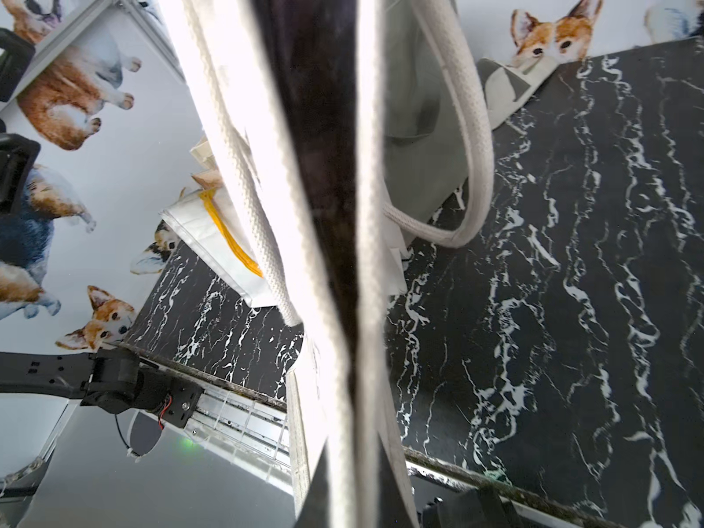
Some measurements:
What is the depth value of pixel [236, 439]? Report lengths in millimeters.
495 millimeters
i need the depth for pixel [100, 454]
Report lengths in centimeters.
60.3 centimeters
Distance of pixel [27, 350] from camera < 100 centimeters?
yes
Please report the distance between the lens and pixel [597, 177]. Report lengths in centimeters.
44.4 centimeters
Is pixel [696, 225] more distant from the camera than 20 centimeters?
yes
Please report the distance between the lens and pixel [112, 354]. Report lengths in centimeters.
52.5 centimeters
